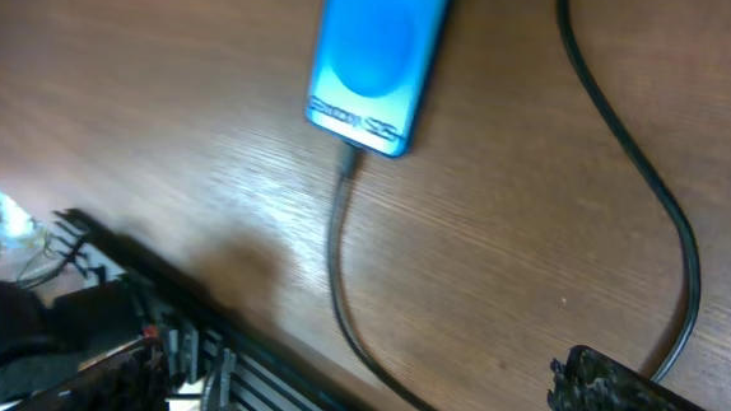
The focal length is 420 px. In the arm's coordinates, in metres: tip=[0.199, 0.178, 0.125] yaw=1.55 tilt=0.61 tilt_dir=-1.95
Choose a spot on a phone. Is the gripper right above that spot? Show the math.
Phone: pixel (382, 17)
Where the gripper would land: (522, 231)
Error right in the image ≈ -0.077 m
Error up in the image ≈ 0.106 m
Image right, in the arm's axes = (cos(yaw), sin(yaw)) = (cos(1.55), sin(1.55)) = (0.021, 1.000)
Image up, in the arm's axes = (-sin(yaw), cos(yaw)) = (-1.000, 0.021)
Move = error right · image right + error up · image up = -0.077 · (0.021, 1.000) + 0.106 · (-1.000, 0.021) = (-0.108, -0.075) m
New position = tip + move = (0.199, 0.178) + (-0.108, -0.075) = (0.091, 0.103) m
Distance to move = √((-0.108)² + (-0.075)²) = 0.131 m
Lined up (within 0.02 m)? 0.131 ≥ 0.02, so no
